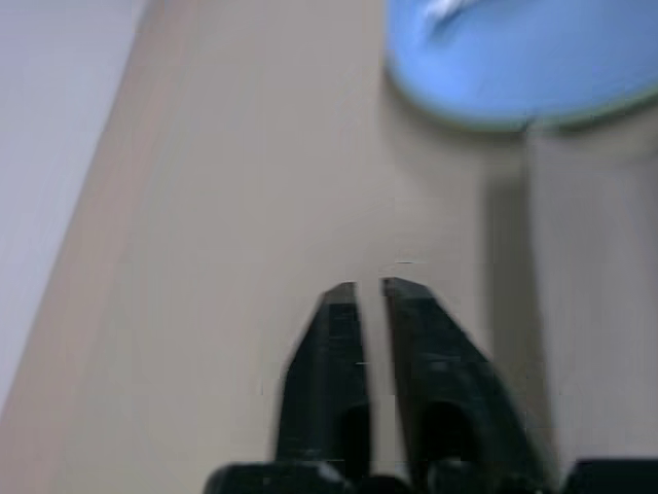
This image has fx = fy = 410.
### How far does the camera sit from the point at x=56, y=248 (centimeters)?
54.9

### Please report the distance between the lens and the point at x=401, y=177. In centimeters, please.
21.7

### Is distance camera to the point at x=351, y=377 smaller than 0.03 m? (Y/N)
N

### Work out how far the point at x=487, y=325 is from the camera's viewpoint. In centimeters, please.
16.6

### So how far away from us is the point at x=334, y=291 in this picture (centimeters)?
9.0

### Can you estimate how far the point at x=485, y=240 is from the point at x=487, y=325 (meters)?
0.038

